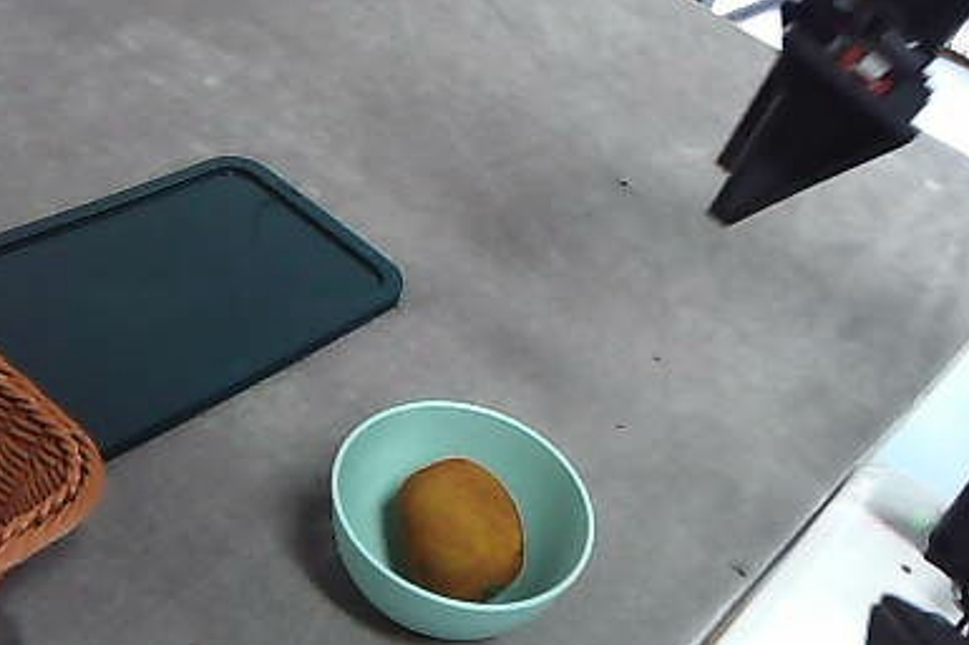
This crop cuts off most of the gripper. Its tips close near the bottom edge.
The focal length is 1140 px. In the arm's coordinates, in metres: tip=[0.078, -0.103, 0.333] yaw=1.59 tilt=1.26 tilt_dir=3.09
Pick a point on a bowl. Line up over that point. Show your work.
Bowl: at (461, 613)
Going straight down, the gripper lands: below the image
Error right in the image ≈ 0.063 m
Error up in the image ≈ 0.226 m
Image right, in the arm's axes = (cos(yaw), sin(yaw)) = (cos(1.59), sin(1.59)) = (-0.019, 1.000)
Image up, in the arm's axes = (-sin(yaw), cos(yaw)) = (-1.000, -0.019)
Move = error right × image right + error up × image up = 0.063 × (-0.019, 1.000) + 0.226 × (-1.000, -0.019) = (-0.227, 0.059) m
Target = tip + move = (0.078, -0.103) + (-0.227, 0.059) = (-0.149, -0.044) m
Distance to move = √((-0.227)² + 0.059²) = 0.235 m
Already lined up (within 0.02 m)? 0.235 ≥ 0.02, so no
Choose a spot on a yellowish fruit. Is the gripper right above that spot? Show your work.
Yellowish fruit: at (456, 527)
Going straight down, the gripper lands: below the image
Error right in the image ≈ 0.061 m
Error up in the image ≈ 0.272 m
Image right, in the arm's axes = (cos(yaw), sin(yaw)) = (cos(1.59), sin(1.59)) = (-0.019, 1.000)
Image up, in the arm's axes = (-sin(yaw), cos(yaw)) = (-1.000, -0.019)
Move = error right × image right + error up × image up = 0.061 × (-0.019, 1.000) + 0.272 × (-1.000, -0.019) = (-0.273, 0.056) m
Target = tip + move = (0.078, -0.103) + (-0.273, 0.056) = (-0.195, -0.047) m
Distance to move = √((-0.273)² + 0.056²) = 0.279 m
Lined up (within 0.02 m)? 0.279 ≥ 0.02, so no
